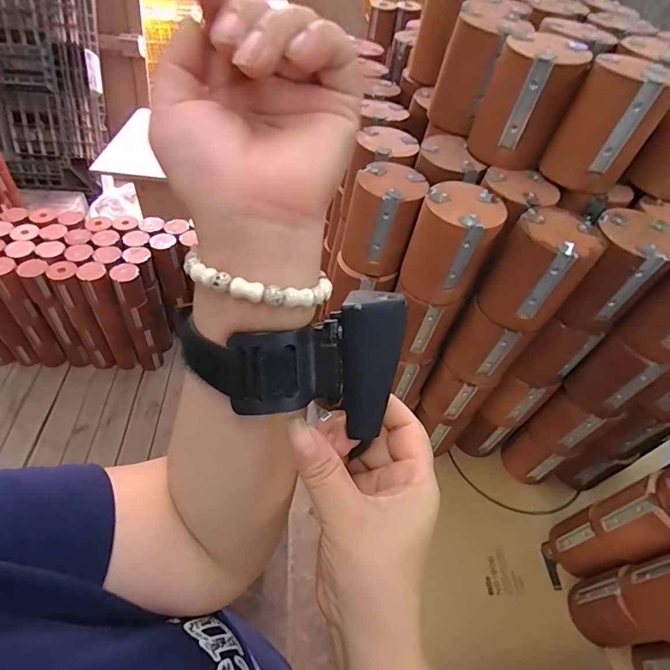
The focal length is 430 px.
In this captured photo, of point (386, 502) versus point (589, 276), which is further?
point (589, 276)

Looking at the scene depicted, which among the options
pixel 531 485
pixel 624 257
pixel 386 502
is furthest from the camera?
pixel 531 485

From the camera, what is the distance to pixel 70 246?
46.81 inches

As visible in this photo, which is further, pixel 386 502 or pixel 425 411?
pixel 425 411

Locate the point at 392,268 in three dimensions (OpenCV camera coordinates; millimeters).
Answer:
(65, -75, 521)

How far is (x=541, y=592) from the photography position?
22.90 inches

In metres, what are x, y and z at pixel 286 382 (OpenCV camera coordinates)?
(-0.021, 0.021, 0.181)

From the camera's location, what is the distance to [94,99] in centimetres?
185.0

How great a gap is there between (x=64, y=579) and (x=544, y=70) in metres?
0.525

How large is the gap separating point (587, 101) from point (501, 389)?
0.322 meters

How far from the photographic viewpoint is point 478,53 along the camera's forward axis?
483 millimetres

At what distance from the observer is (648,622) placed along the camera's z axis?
0.479 metres

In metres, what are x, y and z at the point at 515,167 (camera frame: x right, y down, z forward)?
(0.191, -0.176, 0.494)

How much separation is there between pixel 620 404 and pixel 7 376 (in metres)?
1.651

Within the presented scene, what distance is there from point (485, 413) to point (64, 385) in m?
1.334

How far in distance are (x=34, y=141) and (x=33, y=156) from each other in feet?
0.216

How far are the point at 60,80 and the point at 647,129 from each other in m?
2.159

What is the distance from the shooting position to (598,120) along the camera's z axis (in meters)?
0.440

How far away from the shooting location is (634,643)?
53.5cm

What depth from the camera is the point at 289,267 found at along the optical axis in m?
0.172

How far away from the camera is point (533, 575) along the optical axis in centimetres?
59.4

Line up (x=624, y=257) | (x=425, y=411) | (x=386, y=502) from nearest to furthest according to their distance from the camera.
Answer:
(x=386, y=502), (x=624, y=257), (x=425, y=411)

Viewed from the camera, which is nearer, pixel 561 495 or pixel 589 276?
pixel 589 276
